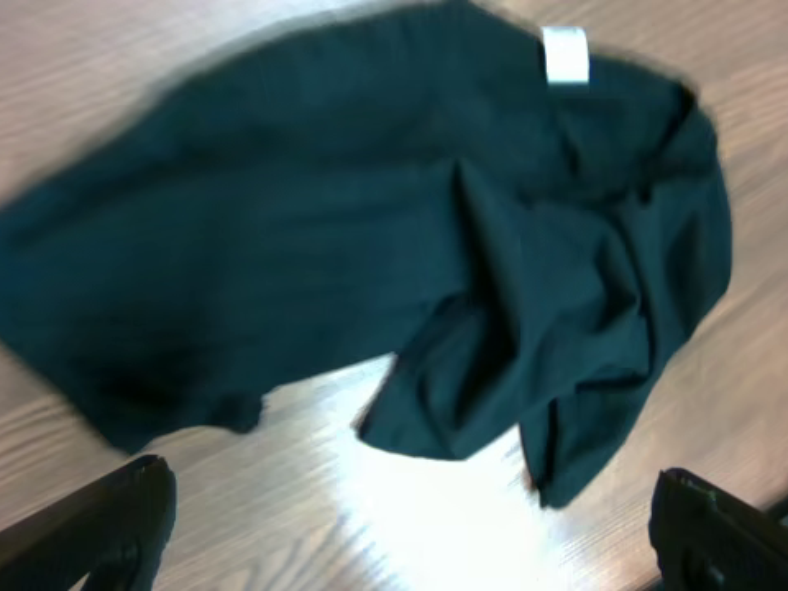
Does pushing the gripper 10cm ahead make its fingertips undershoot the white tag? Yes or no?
Yes.

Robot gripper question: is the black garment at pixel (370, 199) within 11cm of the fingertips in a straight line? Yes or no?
No.

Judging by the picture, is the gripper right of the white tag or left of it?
left

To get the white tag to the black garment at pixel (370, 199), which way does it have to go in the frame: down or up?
down

